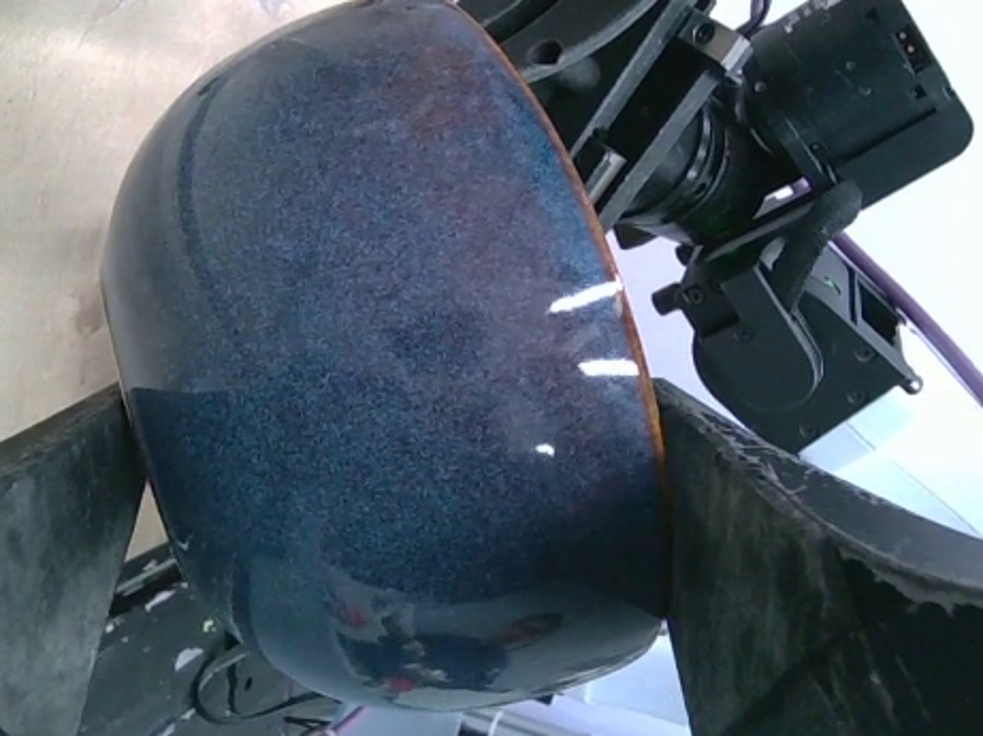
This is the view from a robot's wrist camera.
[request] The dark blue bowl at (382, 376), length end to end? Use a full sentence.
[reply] From one end to the other, the dark blue bowl at (382, 376) is roughly 10.8 centimetres.
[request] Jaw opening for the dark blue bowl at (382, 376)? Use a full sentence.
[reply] The dark blue bowl at (382, 376) is roughly 7.2 centimetres across.
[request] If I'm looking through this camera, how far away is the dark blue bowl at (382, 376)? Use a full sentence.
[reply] The distance from the camera to the dark blue bowl at (382, 376) is 10.6 centimetres.
